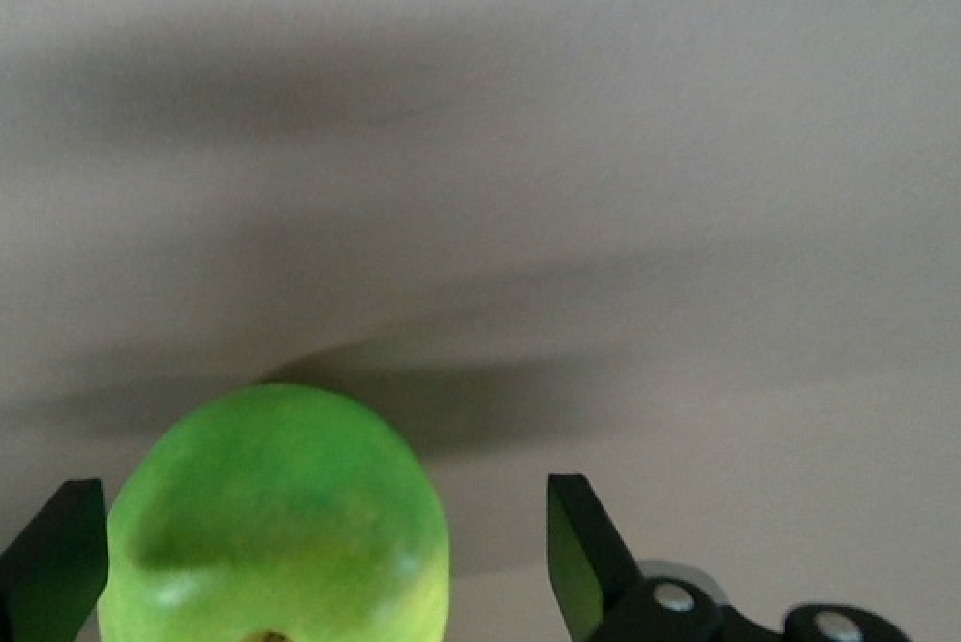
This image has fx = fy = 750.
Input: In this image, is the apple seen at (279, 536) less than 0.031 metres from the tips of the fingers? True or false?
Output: True.
